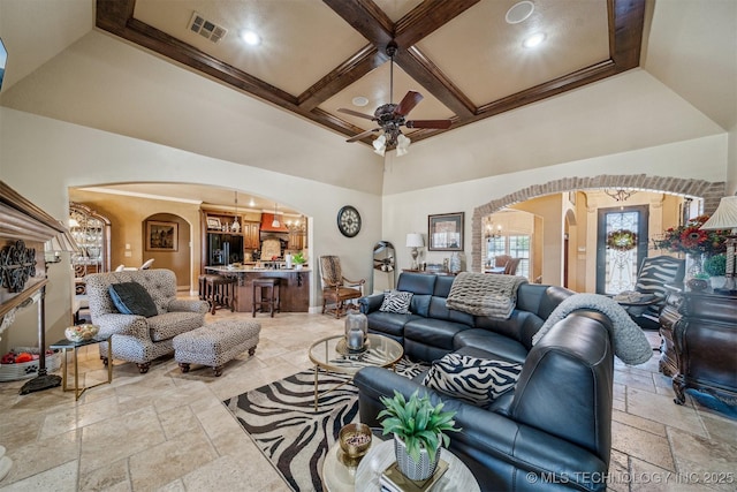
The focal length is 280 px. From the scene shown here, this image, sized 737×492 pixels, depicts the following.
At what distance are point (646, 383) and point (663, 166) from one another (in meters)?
2.79

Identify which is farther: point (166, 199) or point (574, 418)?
point (166, 199)

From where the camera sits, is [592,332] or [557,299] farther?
[557,299]

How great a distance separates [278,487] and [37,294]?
2404mm

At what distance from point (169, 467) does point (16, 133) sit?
383 cm

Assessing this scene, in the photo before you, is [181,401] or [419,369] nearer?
[181,401]

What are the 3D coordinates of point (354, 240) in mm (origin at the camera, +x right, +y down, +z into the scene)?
(-337, -135, 6547)

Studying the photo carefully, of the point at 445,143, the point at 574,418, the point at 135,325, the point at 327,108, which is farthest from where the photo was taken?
the point at 445,143

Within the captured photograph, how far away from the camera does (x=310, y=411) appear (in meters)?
2.25

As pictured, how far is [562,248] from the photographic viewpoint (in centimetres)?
648

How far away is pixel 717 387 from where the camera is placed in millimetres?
2201

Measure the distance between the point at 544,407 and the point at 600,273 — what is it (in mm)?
8010

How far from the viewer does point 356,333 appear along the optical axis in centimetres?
240

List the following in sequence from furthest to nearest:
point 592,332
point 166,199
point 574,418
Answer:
point 166,199, point 592,332, point 574,418

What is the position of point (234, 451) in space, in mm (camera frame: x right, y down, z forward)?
(-870, 1330, 1813)

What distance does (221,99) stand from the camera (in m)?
3.71

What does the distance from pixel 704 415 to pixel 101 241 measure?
10.1 meters

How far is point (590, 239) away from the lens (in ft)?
23.9

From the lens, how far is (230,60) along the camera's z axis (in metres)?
3.19

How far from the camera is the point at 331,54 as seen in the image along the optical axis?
3.04m

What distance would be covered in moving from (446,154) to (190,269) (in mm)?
7695

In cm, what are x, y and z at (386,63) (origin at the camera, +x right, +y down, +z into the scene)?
(21, -209, 322)

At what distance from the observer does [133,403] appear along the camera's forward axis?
2324 millimetres
